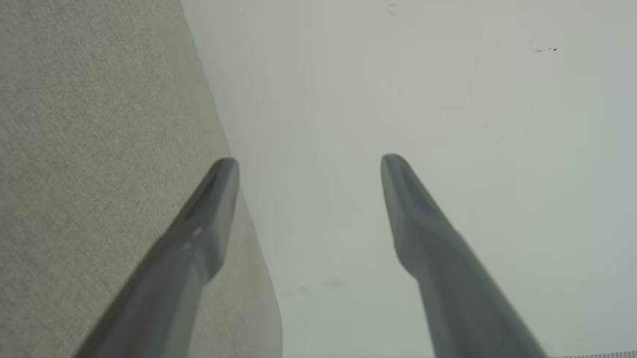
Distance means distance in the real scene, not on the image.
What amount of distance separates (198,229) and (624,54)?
2.538ft

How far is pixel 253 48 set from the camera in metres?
0.57

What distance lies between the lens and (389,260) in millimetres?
937

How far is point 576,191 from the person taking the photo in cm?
78.3

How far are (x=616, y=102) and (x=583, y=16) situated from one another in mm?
202

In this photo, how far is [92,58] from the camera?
209 mm

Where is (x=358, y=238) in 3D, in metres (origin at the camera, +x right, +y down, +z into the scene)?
(0.095, 0.139, 0.881)

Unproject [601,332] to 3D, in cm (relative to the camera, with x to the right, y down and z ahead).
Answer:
(84.6, 46.1, 108.6)

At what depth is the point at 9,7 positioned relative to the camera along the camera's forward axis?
0.510 feet

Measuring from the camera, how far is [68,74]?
0.19 m

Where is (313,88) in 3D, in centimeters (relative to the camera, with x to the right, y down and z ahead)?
(-0.9, -15.7, 62.0)

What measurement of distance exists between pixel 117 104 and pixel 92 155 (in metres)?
0.04

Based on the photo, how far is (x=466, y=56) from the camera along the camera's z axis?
1.913 feet

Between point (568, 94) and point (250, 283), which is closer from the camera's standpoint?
point (250, 283)

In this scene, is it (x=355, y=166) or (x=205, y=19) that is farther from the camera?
(x=355, y=166)

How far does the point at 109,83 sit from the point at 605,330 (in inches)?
55.18

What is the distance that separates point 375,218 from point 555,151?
39.7 centimetres

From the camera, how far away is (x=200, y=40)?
56.3 centimetres

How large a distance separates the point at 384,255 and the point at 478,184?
0.29 metres

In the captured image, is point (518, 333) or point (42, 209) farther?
point (42, 209)

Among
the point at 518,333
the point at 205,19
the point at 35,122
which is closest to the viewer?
the point at 518,333

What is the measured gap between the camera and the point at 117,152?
0.756ft

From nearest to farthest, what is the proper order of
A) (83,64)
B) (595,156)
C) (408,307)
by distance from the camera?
(83,64) → (595,156) → (408,307)
